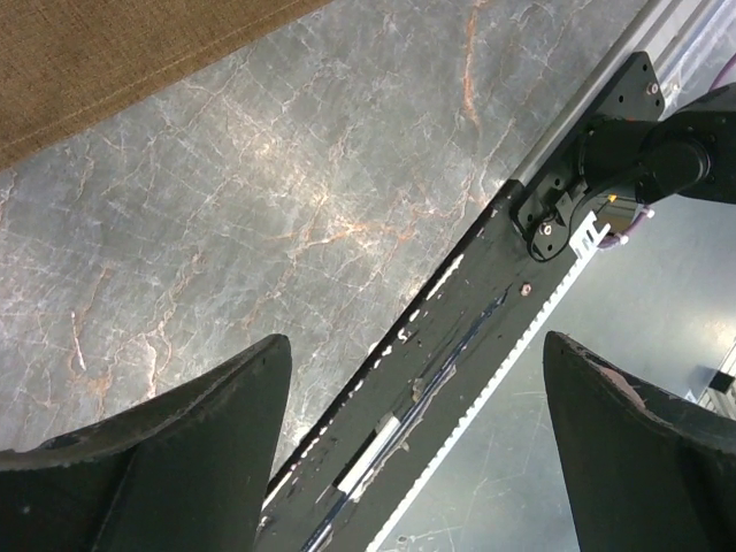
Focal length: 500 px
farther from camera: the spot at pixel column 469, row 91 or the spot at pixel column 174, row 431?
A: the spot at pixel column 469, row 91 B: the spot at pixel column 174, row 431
A
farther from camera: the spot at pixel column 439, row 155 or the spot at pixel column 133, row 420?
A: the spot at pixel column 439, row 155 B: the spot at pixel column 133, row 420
A
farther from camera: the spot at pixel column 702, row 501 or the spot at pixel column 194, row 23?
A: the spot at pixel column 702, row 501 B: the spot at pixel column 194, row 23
B
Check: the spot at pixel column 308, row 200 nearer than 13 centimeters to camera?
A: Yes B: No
B
